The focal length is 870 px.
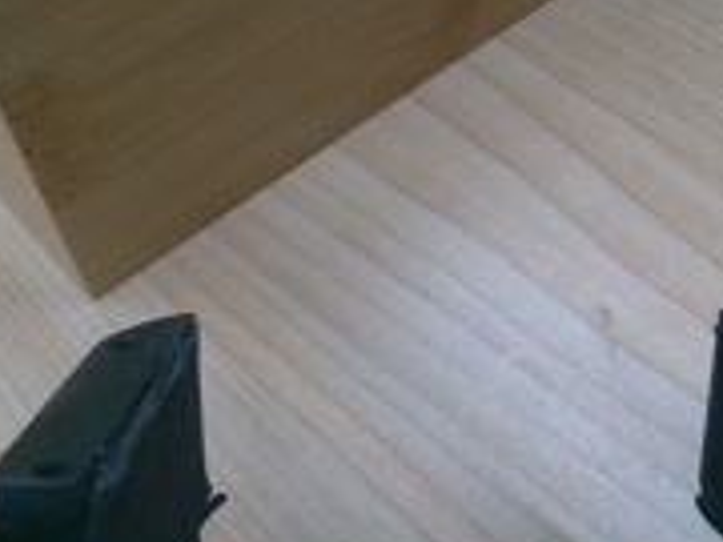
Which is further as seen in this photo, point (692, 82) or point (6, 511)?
point (692, 82)

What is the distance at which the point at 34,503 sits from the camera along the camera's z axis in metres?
0.063

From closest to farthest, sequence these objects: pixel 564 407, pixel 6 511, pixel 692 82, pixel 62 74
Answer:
pixel 6 511
pixel 62 74
pixel 564 407
pixel 692 82

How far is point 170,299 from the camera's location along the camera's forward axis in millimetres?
143

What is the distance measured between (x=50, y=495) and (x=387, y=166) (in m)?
0.107

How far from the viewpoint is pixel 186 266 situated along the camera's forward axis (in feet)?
0.482

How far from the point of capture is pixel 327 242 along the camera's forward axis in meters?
0.150

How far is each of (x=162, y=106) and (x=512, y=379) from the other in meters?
0.066

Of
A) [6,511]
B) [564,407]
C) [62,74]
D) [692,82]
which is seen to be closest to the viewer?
[6,511]

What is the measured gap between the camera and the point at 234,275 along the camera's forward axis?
0.146 metres

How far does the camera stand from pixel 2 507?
0.063 meters

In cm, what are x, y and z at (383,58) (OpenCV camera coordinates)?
(0.4, -3.8, 15.7)

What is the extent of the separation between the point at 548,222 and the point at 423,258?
2.3cm

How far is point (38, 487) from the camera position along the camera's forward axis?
0.206 feet

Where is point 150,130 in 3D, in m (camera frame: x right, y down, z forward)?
(-0.030, -0.020, 0.127)

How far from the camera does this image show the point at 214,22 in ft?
0.405

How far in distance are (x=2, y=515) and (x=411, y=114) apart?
120 mm

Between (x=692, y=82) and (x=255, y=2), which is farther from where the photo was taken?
(x=692, y=82)

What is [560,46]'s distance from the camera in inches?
6.98

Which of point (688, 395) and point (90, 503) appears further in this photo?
point (688, 395)

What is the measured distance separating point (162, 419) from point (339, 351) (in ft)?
0.198

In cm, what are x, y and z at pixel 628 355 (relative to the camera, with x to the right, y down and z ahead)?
(4.2, 1.3, 13.7)
